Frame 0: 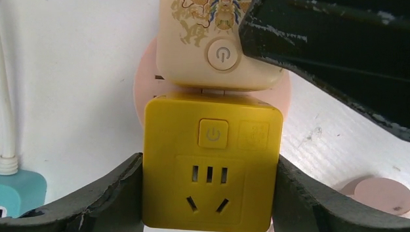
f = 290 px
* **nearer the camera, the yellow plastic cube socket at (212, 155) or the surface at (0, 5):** the yellow plastic cube socket at (212, 155)
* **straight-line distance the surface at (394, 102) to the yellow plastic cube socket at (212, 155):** 7.3 cm
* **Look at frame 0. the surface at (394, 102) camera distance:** 6.3 cm
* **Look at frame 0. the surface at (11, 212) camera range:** 18.6 cm
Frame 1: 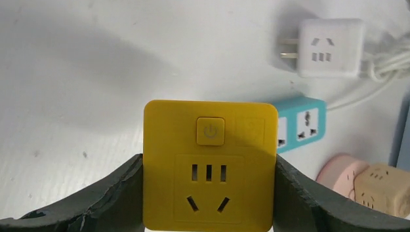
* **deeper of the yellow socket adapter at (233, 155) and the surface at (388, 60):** the surface at (388, 60)
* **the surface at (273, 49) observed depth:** 31.8 cm
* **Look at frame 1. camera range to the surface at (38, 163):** 22.7 cm
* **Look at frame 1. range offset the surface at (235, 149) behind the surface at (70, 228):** 5.8 cm
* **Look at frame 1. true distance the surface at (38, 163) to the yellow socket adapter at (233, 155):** 17.8 cm
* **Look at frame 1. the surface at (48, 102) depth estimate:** 22.4 cm
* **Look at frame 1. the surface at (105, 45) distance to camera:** 23.6 cm
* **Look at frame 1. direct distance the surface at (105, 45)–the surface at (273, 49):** 17.7 cm
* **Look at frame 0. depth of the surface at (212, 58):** 12.0 cm
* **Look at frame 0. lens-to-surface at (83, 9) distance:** 20.7 cm
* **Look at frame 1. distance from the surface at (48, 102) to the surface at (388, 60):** 39.1 cm
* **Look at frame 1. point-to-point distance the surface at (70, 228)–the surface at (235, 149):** 7.3 cm
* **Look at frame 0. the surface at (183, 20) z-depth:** 12.0 cm
